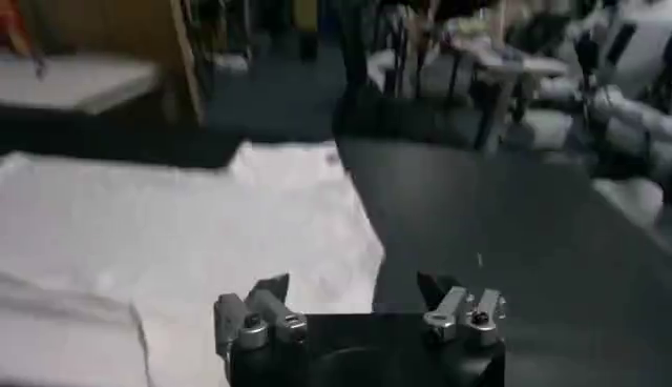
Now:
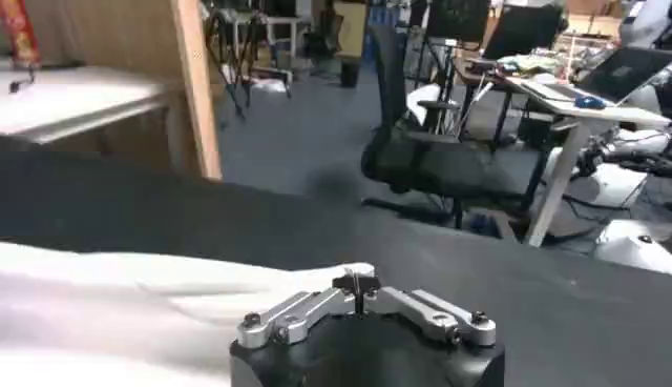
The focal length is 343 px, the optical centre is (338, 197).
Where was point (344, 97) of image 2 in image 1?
[305, 69]
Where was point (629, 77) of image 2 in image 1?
[544, 33]
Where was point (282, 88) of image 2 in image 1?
[244, 65]
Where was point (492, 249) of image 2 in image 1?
[430, 150]
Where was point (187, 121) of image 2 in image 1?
[180, 96]
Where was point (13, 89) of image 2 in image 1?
[38, 75]
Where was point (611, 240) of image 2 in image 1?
hidden
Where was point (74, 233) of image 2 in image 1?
[168, 159]
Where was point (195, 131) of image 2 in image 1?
[194, 103]
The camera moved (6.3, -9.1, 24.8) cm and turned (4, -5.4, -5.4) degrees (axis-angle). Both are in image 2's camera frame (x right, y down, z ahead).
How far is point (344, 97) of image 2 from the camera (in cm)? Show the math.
Same point in image 1: (305, 69)
Lens distortion: small
With the camera's turn undone = (305, 69) rotated by (-4, 5.4, 5.4) degrees = (349, 95)
Shift in x = 349 - 344 = 5 px, too small to triangulate
Estimated depth ≈ 464.5 cm
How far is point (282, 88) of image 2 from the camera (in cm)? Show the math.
Same point in image 1: (244, 65)
Lens distortion: small
With the camera's turn undone = (244, 65) rotated by (-4, 5.4, 5.4) degrees = (291, 88)
Shift in x = 291 - 282 = 9 px, too small to triangulate
Estimated depth ≈ 451.4 cm
